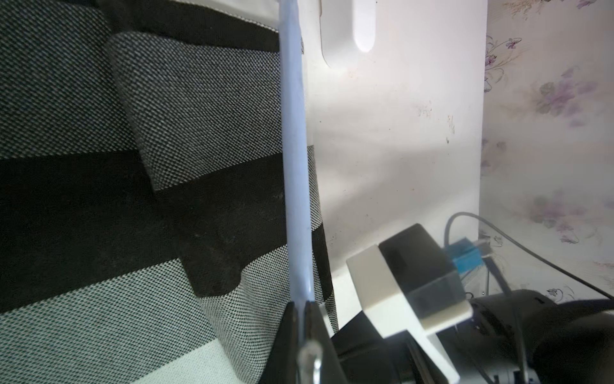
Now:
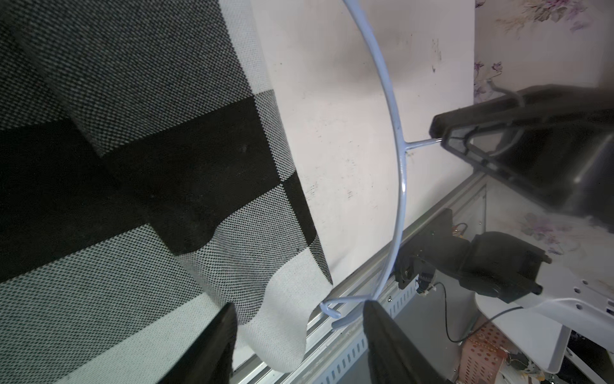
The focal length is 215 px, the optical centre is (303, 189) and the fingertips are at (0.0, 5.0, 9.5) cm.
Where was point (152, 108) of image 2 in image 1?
[209, 150]
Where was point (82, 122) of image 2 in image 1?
[151, 158]
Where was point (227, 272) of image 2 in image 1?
[248, 321]
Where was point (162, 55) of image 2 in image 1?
[227, 105]
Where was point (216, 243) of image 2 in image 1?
[242, 288]
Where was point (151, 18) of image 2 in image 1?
[225, 74]
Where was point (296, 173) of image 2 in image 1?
[322, 225]
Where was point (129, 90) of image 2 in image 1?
[195, 133]
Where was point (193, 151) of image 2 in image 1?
[236, 194]
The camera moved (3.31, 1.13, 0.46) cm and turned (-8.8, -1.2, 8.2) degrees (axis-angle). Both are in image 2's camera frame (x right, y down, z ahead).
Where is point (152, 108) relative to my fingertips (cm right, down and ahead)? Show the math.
In image 1: (209, 150)
Lens distortion: small
Corrected for the turn = (209, 150) rotated by (8.8, 1.2, -8.2) degrees = (204, 129)
Disparity in x = 204 - 152 = 52 px
Pixels from centre = 204 - 303 = -99 px
Depth = (focal length * move right - pixels from centre * move ahead) / disparity = (215 * 3.31 - (-99) * 0.46) / 52 = (711.65 - (-45.54)) / 52 = 757.19 / 52 = 14.6 cm
Right of the camera ~ -10.3 cm
Down from the camera ~ -5.2 cm
Offset = (right, down, depth) - fingertips = (-10.3, -5.2, 14.6) - (0.0, 5.0, 9.5) = (-10.3, -10.2, 5.1) cm
If I closed now, would that point be between the fingertips? no
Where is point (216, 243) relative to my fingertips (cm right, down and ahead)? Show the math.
In image 1: (242, 288)
Lens distortion: small
Corrected for the turn = (242, 288) rotated by (8.8, 1.2, -8.2) degrees = (262, 257)
Disparity in x = 262 - 216 = 46 px
Pixels from centre = 262 - 303 = -41 px
Depth = (focal length * move right - pixels from centre * move ahead) / disparity = (215 * 3.31 - (-41) * 0.46) / 46 = (711.65 - (-18.86)) / 46 = 730.51 / 46 = 15.9 cm
Right of the camera ~ -6.4 cm
Down from the camera ~ 3.8 cm
Offset = (right, down, depth) - fingertips = (-6.4, 3.8, 15.9) - (0.0, 5.0, 9.5) = (-6.4, -1.2, 6.4) cm
If I closed now, would that point be between the fingertips? no
